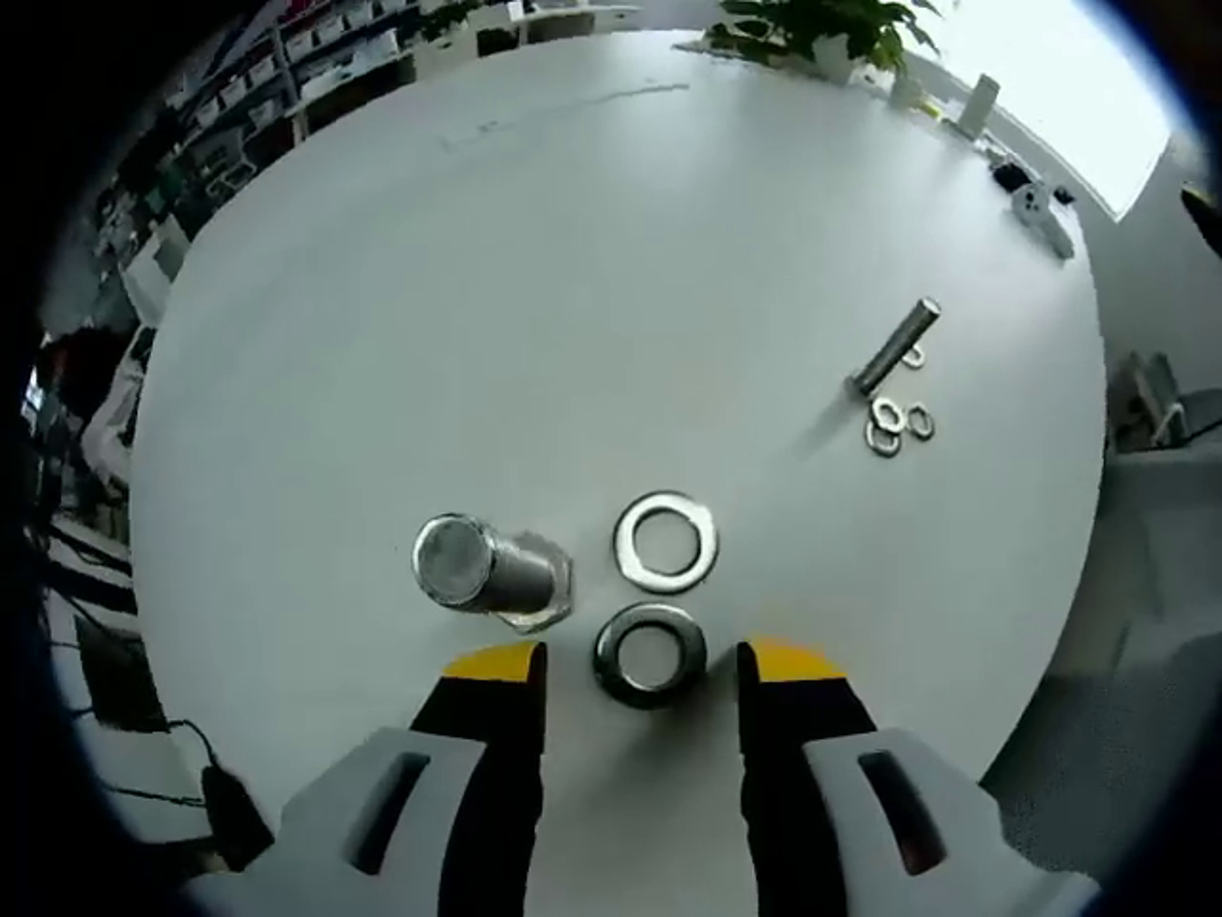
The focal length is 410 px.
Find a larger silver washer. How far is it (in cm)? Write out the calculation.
Position in the image: (663, 501)
Edges: (613, 542), (716, 542)
Apparent size = 716 - 613 = 103 px
Physical size ≈ 3.6 cm
Distance = focal length × physical size / apparent size = 410 × 3.6 / 103 = 14.3 cm
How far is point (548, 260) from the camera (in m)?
0.189
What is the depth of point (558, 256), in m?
0.190
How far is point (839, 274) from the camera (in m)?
0.193
